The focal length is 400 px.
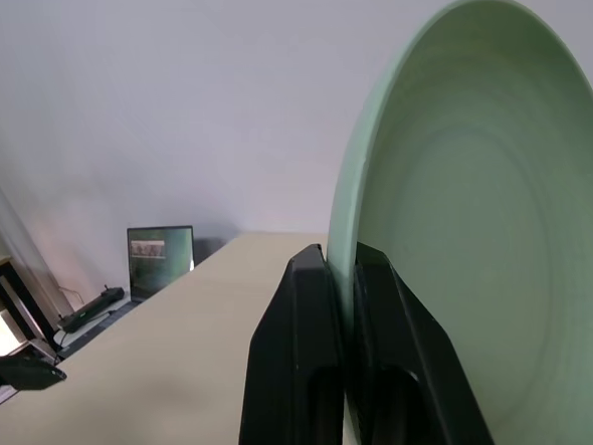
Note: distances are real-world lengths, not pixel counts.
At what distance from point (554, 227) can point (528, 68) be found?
2.79 inches

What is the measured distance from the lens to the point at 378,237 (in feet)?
0.389

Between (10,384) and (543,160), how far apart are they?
36.9 cm

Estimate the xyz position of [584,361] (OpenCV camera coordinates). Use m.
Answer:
(0.122, 0.059, 0.169)

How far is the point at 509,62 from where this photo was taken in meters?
0.146

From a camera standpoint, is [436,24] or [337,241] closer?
[337,241]

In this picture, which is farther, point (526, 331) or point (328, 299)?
point (526, 331)

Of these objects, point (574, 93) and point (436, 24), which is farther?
point (574, 93)

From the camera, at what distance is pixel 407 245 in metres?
0.127

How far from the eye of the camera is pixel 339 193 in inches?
3.26

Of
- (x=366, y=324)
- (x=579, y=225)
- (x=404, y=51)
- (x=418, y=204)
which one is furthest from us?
(x=579, y=225)

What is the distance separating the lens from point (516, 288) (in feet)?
0.539

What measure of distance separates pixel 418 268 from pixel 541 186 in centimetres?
8.3

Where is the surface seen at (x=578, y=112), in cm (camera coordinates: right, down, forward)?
(11.6, -4.6, 16.4)

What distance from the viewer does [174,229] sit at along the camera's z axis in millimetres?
993

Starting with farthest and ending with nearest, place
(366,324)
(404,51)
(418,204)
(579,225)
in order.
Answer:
(579,225) > (418,204) > (404,51) > (366,324)

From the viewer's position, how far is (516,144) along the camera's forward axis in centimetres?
16.1

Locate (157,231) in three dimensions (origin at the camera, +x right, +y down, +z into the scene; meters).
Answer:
(-0.361, 0.024, 1.032)

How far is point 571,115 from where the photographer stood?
165 millimetres

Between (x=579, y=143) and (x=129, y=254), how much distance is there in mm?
1116

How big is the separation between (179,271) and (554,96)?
3.051 ft

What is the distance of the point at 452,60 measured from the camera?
129 mm

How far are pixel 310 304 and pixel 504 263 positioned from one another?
0.400ft
